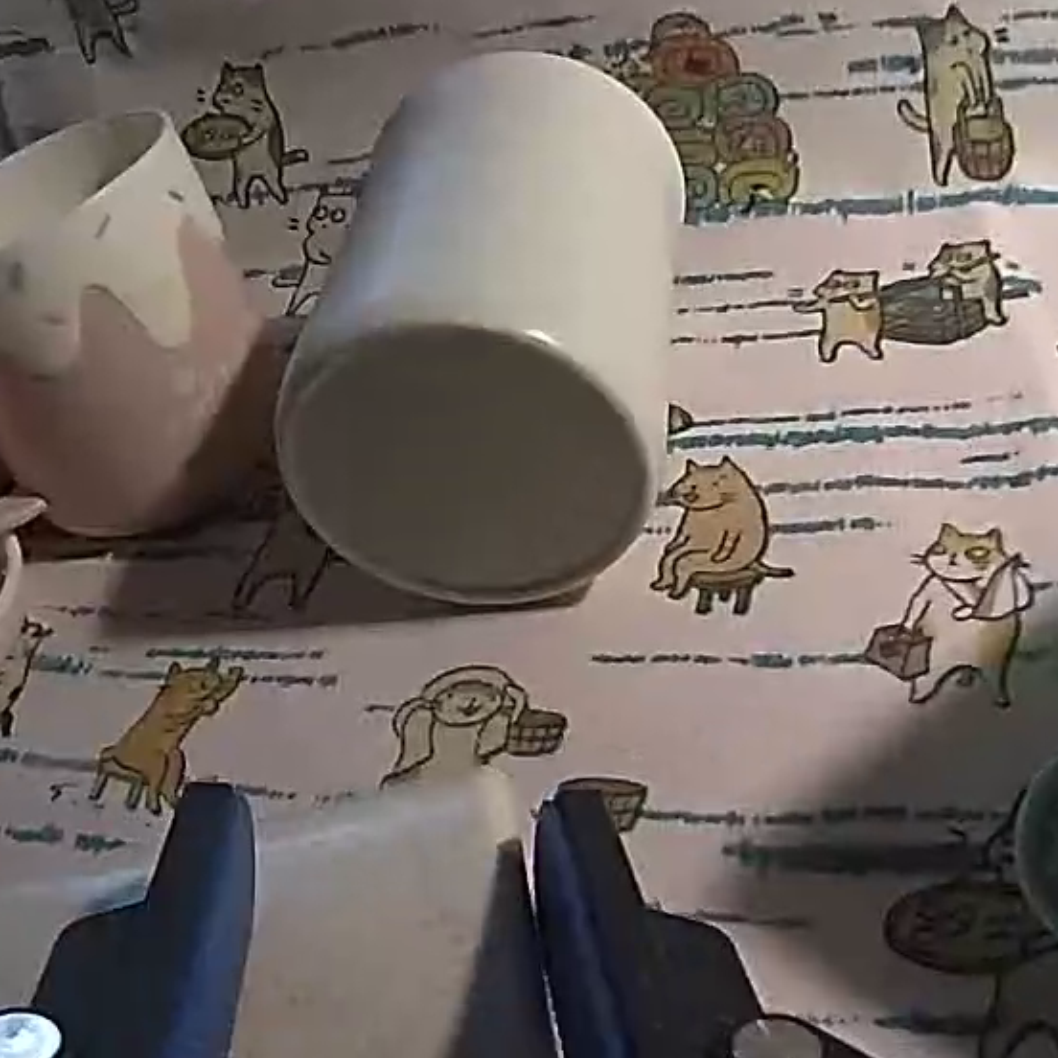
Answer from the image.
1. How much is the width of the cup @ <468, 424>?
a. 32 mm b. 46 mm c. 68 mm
c
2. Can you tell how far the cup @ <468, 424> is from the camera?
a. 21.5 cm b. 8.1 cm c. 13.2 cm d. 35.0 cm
a
